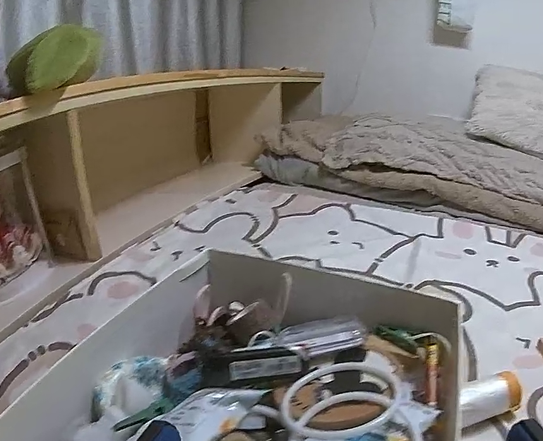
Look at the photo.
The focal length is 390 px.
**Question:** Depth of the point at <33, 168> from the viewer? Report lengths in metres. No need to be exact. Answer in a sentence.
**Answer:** The distance between the lens and the point at <33, 168> is 0.56 metres.

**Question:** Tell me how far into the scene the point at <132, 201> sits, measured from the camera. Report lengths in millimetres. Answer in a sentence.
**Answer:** The estimated depth of the point at <132, 201> from the camera is 909 millimetres.

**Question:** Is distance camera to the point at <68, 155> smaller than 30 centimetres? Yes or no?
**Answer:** No.

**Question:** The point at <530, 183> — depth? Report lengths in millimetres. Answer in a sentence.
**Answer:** The range from the camera to the point at <530, 183> is 792 millimetres.

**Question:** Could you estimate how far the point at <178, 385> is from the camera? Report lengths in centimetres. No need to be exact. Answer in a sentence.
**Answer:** Measured from the camera, the point at <178, 385> is 26 centimetres away.

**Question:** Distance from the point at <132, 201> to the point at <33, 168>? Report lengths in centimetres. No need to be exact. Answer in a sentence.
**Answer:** The direct distance between the point at <33, 168> and the point at <132, 201> works out to 36 centimetres.

